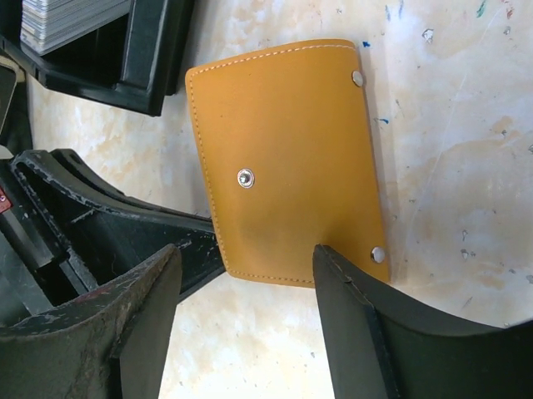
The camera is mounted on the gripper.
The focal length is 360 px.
> How deep is the orange leather-like card holder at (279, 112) relative to the fingertips, in the gripper's pointing direction?
Looks like 46 mm.
> Where does the orange leather-like card holder sit laterally compared with the fingertips?
Roughly 13 mm right for the orange leather-like card holder.
